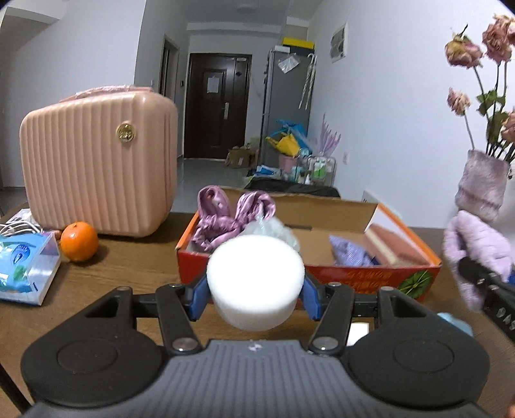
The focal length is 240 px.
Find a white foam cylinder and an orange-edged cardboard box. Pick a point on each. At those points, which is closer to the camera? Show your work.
White foam cylinder: at (254, 273), depth ≈ 11.9 cm
Orange-edged cardboard box: at (313, 218), depth ≈ 46.8 cm
Depths: 11.9 < 46.8
Closer: white foam cylinder
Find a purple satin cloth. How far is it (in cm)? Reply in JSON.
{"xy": [217, 227], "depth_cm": 27.9}
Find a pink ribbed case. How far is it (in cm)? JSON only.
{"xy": [81, 173], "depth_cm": 30.7}
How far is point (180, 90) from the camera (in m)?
3.785
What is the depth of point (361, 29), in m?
1.271
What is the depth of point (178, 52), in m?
3.191
